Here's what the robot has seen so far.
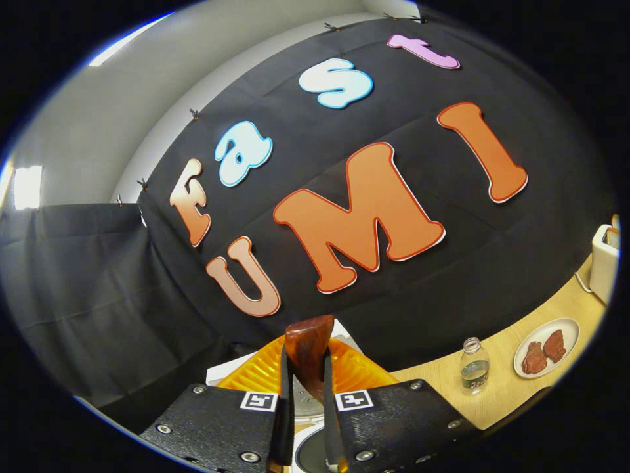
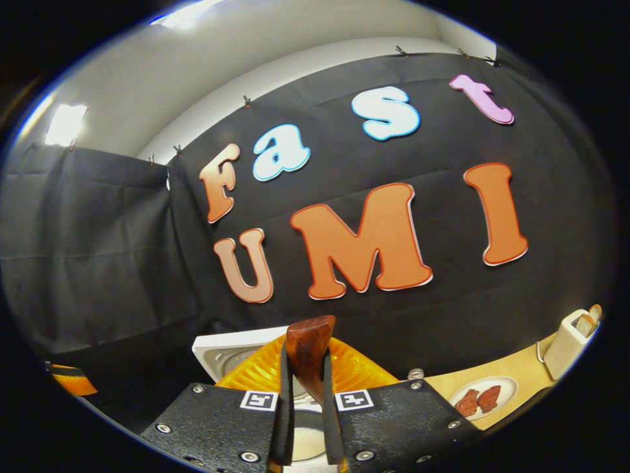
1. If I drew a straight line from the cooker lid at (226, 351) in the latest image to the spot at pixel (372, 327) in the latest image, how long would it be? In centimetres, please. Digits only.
42
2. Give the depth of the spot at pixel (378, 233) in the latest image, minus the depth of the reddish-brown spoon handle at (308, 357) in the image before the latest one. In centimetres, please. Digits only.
42
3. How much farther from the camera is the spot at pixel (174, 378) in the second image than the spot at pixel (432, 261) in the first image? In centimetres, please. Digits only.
9
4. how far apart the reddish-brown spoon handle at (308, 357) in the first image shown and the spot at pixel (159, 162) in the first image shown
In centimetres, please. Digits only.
111
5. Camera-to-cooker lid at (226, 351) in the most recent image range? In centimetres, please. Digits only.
26
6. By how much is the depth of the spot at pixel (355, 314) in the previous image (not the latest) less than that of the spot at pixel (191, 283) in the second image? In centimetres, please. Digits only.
33
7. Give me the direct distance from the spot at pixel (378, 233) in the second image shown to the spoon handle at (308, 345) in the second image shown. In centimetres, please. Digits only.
46
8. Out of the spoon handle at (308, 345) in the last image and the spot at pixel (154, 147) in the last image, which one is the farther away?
spot at pixel (154, 147) in the last image
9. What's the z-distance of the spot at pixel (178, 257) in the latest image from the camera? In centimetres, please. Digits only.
85
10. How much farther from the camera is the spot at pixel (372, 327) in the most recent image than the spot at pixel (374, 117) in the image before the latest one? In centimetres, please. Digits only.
11
